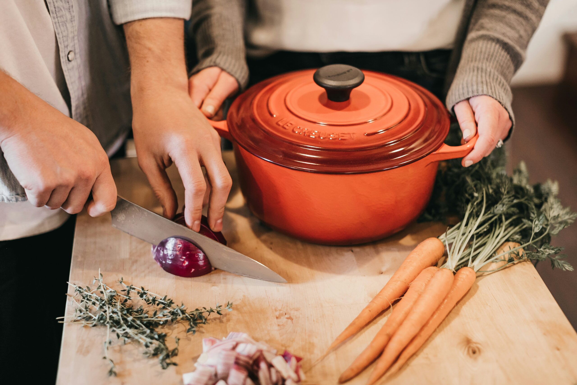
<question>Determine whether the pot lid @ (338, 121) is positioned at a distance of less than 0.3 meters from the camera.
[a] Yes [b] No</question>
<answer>[b]</answer>
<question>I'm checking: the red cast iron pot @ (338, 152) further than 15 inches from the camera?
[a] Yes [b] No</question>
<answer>[a]</answer>
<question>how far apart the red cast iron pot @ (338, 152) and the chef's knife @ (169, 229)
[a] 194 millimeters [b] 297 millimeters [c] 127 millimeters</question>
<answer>[a]</answer>
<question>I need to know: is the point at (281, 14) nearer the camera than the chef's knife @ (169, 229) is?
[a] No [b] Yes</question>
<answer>[a]</answer>
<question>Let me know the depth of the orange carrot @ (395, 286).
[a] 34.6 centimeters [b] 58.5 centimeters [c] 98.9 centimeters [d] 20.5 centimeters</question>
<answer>[b]</answer>
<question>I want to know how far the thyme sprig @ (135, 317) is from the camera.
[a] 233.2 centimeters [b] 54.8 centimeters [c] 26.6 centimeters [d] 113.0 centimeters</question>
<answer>[b]</answer>
